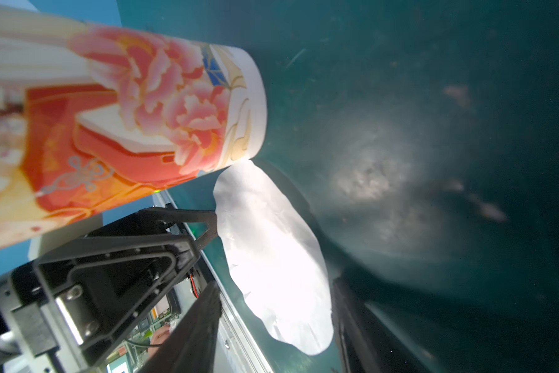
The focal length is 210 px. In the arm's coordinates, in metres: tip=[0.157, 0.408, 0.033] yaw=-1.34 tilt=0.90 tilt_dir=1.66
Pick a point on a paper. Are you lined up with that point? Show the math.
Paper: at (275, 260)
Where the gripper would land if it went straight down: (301, 278)
Error right in the picture ≈ -0.019 m
Error up in the picture ≈ -0.003 m
Picture right, in the arm's axes = (cos(yaw), sin(yaw)) = (cos(-1.34), sin(-1.34)) = (0.229, -0.973)
Picture up, in the arm's axes = (-sin(yaw), cos(yaw)) = (0.973, 0.229)
Move = error right × picture right + error up × picture up = -0.019 × (0.229, -0.973) + (-0.003) × (0.973, 0.229) = (-0.007, 0.018) m
New position = tip + move = (0.157, 0.408) + (-0.007, 0.018) = (0.150, 0.426) m
Distance to move = √((-0.007)² + 0.018²) = 0.019 m
Lined up (within 0.02 m)? 0.019 < 0.02, so yes
